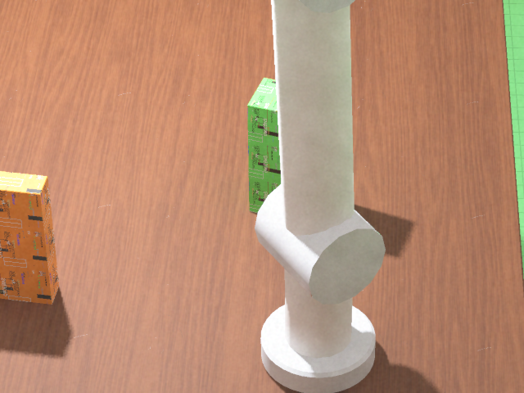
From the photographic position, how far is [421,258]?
241.4 cm

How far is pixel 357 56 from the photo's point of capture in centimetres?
274.4

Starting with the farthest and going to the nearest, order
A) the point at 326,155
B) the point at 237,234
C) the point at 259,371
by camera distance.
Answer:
the point at 237,234, the point at 259,371, the point at 326,155

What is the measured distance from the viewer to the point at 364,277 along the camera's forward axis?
7.075 ft

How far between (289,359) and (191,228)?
29.9 centimetres

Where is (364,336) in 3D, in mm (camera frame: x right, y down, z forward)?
(120, 165, 2257)

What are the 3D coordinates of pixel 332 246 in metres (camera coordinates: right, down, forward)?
(0.077, 0.054, 2.095)

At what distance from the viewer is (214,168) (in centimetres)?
255.4

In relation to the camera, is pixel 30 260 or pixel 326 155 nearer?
pixel 326 155

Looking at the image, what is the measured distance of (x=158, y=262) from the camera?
7.915 ft

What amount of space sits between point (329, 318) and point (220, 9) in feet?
2.555

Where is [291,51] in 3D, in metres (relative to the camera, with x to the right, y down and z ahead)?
(0.030, -0.147, 1.949)

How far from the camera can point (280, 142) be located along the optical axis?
2063 mm

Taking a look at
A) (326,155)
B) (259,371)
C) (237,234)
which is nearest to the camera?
(326,155)

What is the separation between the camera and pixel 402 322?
2.326 m

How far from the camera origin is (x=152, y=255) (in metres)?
2.422

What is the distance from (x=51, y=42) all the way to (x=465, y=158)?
2.085 ft

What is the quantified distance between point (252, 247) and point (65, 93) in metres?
0.417

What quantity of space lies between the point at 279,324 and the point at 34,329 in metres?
0.299

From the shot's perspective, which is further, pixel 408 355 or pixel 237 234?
pixel 237 234

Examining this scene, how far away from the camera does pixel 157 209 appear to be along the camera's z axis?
8.173 feet

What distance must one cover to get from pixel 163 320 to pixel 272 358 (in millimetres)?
168
